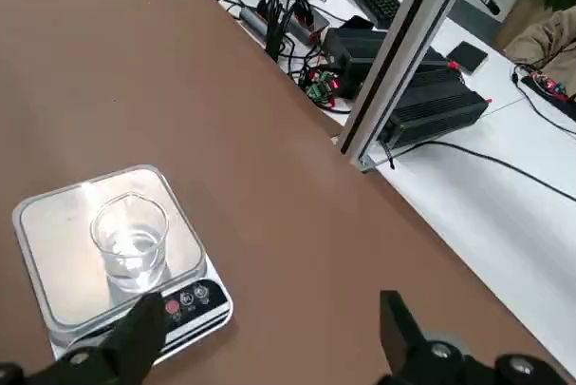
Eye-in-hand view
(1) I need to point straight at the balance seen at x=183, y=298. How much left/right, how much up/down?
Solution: 100 millimeters to the left, then 95 millimeters down
